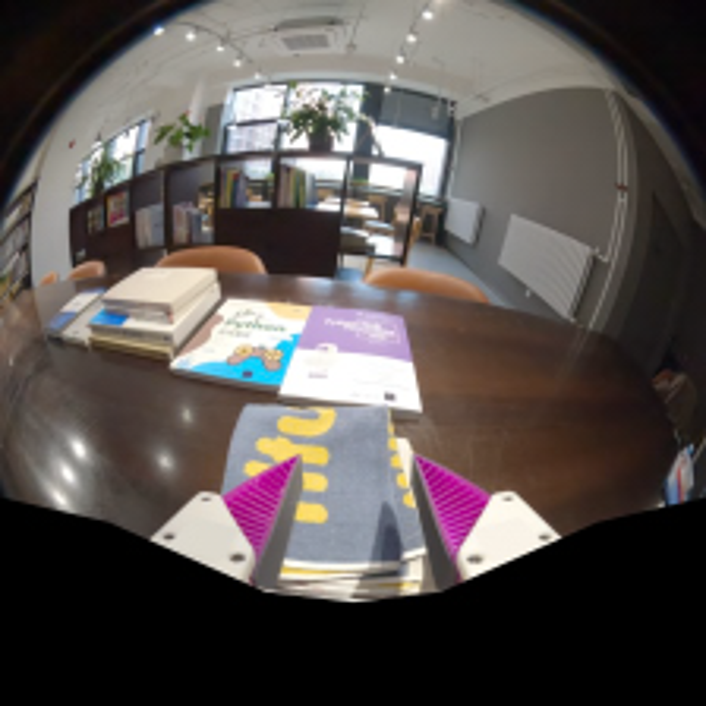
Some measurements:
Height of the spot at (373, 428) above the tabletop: 46 mm.
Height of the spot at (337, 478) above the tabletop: 36 mm.
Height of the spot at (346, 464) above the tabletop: 37 mm.
